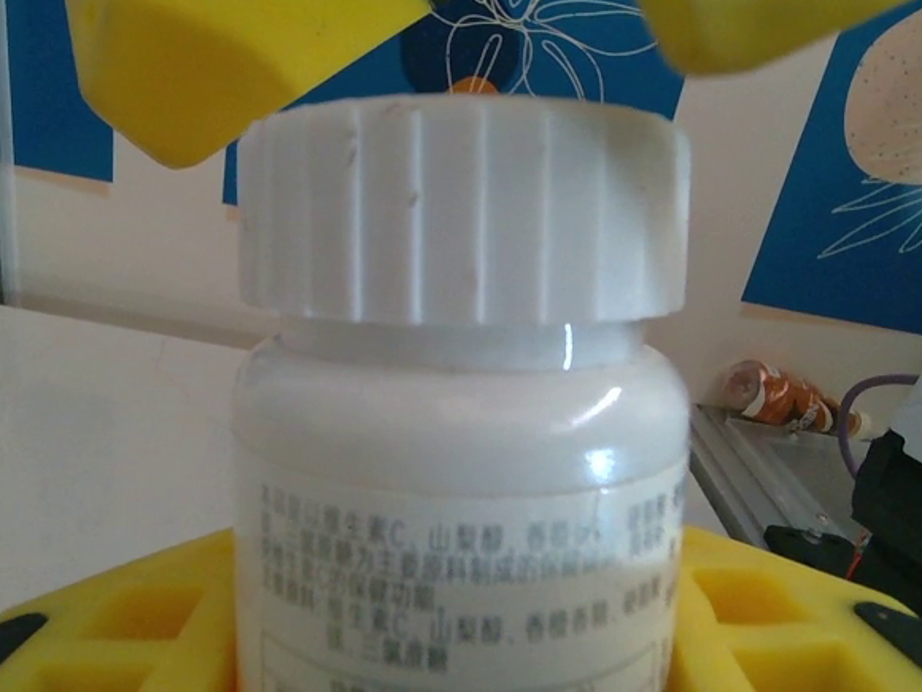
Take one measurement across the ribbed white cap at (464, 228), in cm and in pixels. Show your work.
Actual span ~ 1.5 cm
Endpoints: (464, 96), (464, 325)
Span in pixels = 325 - 96 = 229 px
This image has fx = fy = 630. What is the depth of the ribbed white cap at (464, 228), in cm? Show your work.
Depth = focal length * actual span / span in pixels = 630 * 1.5 / 229 = 4.1 cm
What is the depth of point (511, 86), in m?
0.58
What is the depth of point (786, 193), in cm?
60.5
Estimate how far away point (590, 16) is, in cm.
55.0
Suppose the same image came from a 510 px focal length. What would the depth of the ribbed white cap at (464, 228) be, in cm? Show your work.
Depth = focal length * actual span / span in pixels = 510 * 1.5 / 229 = 3.3 cm
